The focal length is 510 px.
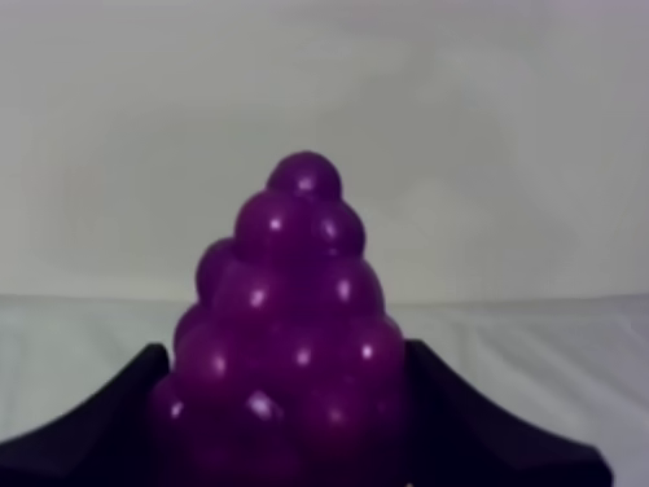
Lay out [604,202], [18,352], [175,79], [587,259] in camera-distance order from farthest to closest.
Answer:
[587,259]
[604,202]
[18,352]
[175,79]

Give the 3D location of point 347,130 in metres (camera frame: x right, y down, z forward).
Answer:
(0.019, -0.091, 0.399)

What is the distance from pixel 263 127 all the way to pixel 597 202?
35.4cm

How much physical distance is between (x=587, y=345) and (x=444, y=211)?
0.849 ft

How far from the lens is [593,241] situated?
0.511 m

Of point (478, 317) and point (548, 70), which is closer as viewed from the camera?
point (548, 70)

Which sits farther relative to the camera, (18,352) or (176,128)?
(18,352)

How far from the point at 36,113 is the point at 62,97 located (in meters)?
0.030

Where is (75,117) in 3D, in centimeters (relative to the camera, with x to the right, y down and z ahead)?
(-19.9, -10.2, 36.0)

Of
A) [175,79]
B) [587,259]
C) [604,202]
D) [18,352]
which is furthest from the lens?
[587,259]

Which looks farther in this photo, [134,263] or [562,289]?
[562,289]

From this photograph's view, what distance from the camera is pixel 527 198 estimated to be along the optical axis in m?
0.461

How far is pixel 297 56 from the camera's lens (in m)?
0.362

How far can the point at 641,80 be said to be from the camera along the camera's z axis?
1.280ft

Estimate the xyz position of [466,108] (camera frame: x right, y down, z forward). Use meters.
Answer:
(0.119, -0.112, 0.397)

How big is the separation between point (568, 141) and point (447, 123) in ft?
0.421

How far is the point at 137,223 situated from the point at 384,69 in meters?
0.252

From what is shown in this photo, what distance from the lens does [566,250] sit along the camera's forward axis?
1.683 ft

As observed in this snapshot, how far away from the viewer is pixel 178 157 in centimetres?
39.3

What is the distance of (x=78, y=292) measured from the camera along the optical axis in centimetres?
47.1

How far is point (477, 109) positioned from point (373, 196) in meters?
0.119

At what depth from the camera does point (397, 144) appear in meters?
0.410

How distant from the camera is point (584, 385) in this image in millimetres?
496
